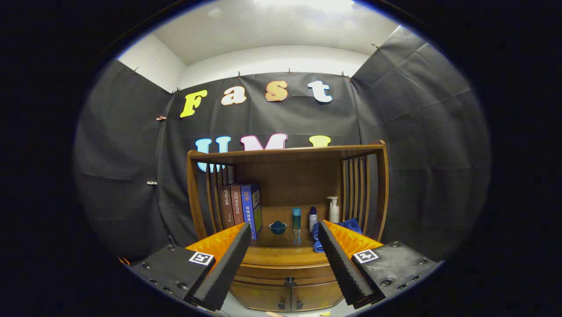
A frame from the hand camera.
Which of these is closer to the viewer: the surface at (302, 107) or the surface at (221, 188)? The surface at (221, 188).
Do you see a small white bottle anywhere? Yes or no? Yes.
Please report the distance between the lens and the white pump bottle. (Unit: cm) 55.7 cm.
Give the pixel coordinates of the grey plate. Can't see any grey plate.
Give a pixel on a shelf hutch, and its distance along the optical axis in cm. (288, 154), 38.5 cm
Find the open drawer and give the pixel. Open drawer not visible.
